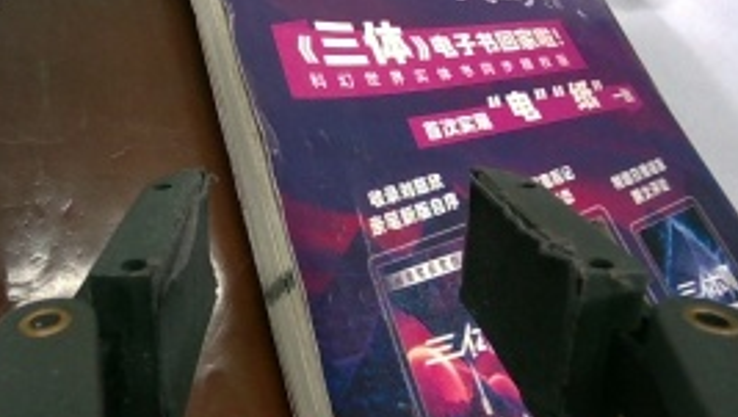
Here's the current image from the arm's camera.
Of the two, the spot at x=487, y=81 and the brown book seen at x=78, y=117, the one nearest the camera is the brown book seen at x=78, y=117.
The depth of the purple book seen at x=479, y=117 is 18.6 centimetres.
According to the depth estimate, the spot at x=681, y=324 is 7.0 centimetres from the camera.
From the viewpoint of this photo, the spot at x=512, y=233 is 9.0 centimetres away.
